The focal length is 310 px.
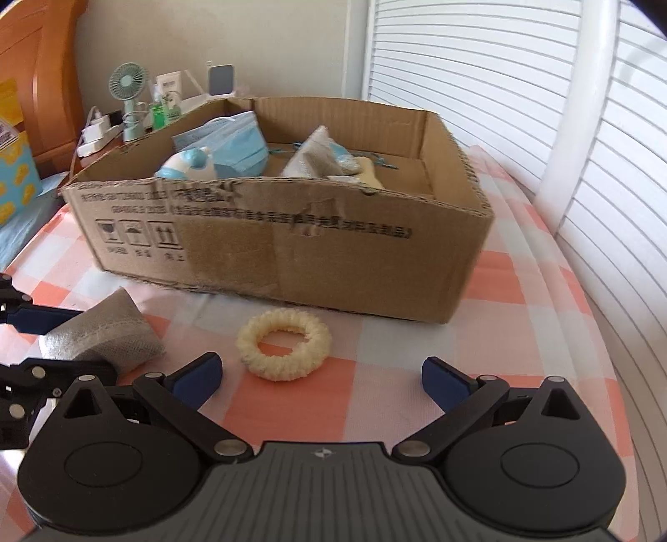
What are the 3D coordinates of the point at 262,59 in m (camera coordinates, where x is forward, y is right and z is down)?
(0.718, -0.186, -0.654)

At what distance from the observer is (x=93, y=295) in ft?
0.582

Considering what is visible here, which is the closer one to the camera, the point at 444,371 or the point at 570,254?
the point at 444,371

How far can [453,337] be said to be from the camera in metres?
0.162

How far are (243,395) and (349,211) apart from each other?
0.316ft

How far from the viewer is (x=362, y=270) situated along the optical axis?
5.74 inches

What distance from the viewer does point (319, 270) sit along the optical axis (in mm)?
151

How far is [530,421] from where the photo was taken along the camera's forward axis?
6.1 cm

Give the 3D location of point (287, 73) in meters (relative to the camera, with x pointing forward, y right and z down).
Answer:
(0.766, -0.116, -0.630)

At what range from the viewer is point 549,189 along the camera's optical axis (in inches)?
10.86

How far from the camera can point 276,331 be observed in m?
0.164

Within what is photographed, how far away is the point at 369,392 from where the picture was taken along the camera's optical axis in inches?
5.56

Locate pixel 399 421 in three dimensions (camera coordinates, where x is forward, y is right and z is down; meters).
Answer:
(0.129, 0.033, 0.062)

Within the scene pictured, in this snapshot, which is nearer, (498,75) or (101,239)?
(101,239)

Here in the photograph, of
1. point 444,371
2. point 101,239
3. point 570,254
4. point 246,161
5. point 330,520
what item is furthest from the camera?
point 570,254

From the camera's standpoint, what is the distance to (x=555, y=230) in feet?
0.923

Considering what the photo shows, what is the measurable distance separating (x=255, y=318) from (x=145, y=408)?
86 mm

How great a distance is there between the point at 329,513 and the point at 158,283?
183 millimetres

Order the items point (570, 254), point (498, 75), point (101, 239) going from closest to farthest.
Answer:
point (101, 239)
point (570, 254)
point (498, 75)

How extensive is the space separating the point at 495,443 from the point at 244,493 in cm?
5.4

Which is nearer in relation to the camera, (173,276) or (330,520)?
(330,520)

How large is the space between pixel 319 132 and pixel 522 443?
212 mm

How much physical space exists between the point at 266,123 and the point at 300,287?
258mm
